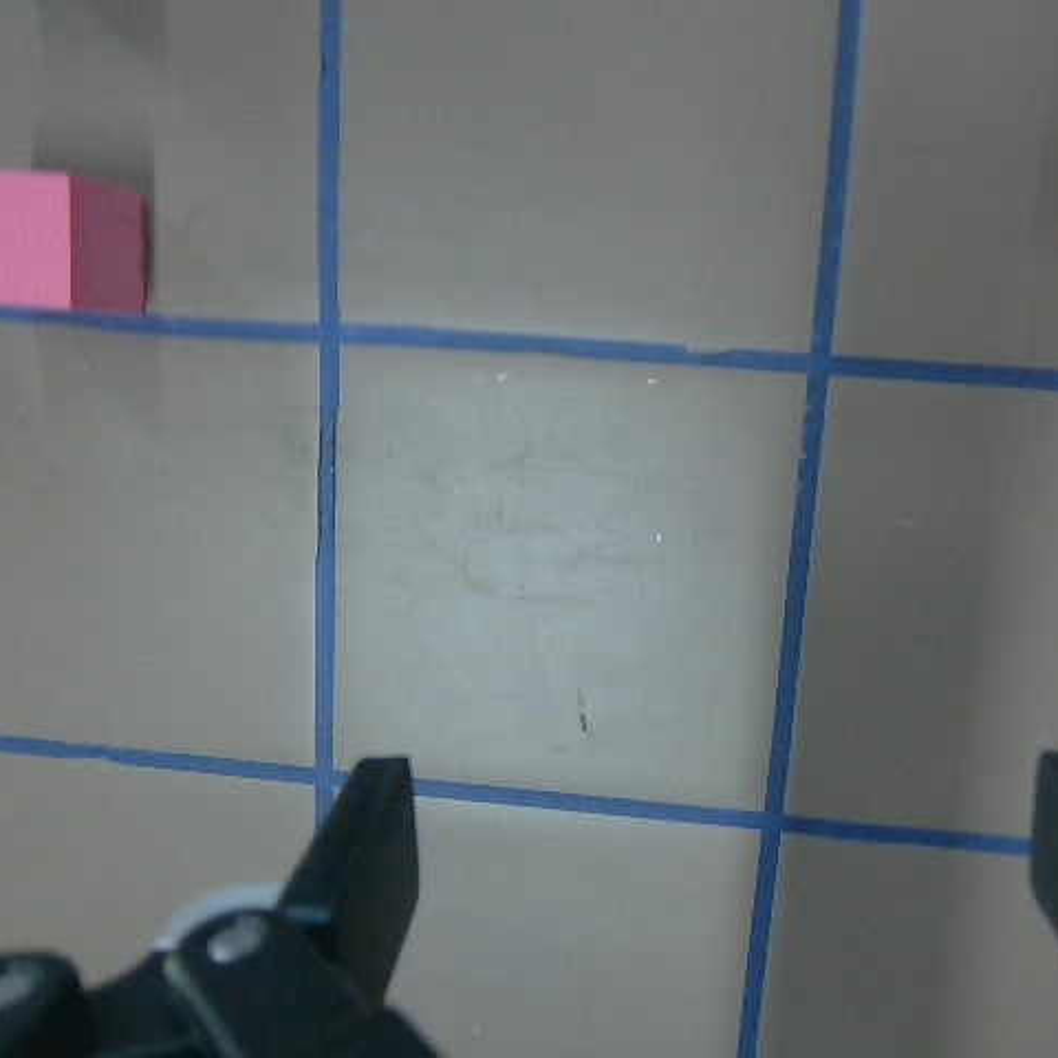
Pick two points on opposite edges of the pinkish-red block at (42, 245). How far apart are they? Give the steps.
Physical size: about 5.8 cm
Endpoints: (40, 307), (45, 172)
Size in the image = sqrt((45 - 40)^2 + (307 - 172)^2) = 135 px
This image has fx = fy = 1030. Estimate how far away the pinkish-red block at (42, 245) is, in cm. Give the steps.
Distance = focal length * physical size / size in the image = 1030 * 5.8 / 135 = 44.3 cm
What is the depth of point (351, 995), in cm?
8.5
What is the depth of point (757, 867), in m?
0.546
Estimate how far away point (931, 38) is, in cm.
46.3
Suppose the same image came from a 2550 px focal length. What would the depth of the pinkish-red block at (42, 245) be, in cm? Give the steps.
Distance = focal length * physical size / size in the image = 2550 * 5.8 / 135 = 109.6 cm
